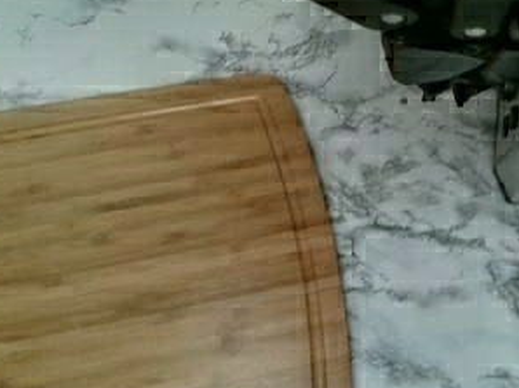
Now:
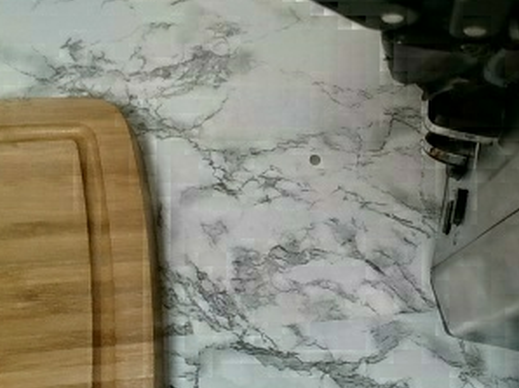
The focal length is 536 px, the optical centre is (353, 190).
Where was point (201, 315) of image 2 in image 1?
[347, 210]
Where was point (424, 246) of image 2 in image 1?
[485, 151]
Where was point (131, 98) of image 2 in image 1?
[275, 71]
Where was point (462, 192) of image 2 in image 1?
[514, 108]
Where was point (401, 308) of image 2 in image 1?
[474, 193]
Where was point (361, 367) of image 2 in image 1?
[453, 232]
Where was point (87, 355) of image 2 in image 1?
[291, 236]
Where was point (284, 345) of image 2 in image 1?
[403, 222]
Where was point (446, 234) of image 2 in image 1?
[505, 137]
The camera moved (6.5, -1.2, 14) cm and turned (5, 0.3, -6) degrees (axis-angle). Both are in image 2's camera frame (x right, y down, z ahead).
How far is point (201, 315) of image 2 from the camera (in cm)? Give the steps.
Match in image 1: (347, 210)
Lens distortion: small
With the camera's turn undone = (347, 210) rotated by (-5, -0.3, 6) degrees = (340, 256)
Parallax in x = 340 − 201 = 139 px
Pixels from centre = 340 − 353 = -13 px
Depth = (focal length × move right − pixels from centre × move ahead) ÷ parallax = (536 × 6.5 − (-13) × 14) ÷ 139 = (3484 − (-182)) ÷ 139 = 3666 ÷ 139 = 26.4 cm
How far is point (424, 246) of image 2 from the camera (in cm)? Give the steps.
Match in image 1: (485, 151)
Lens distortion: small
With the camera's turn undone = (485, 151) rotated by (-5, -0.3, 6) degrees = (483, 212)
Parallax in x = 483 − 424 = 59 px
Pixels from centre = 483 − 353 = 130 px
Depth = (focal length × move right − pixels from centre × move ahead) ÷ parallax = (536 × 6.5 − 130 × 14) ÷ 59 = (3484 − 1820) ÷ 59 = 1664 ÷ 59 = 28.2 cm
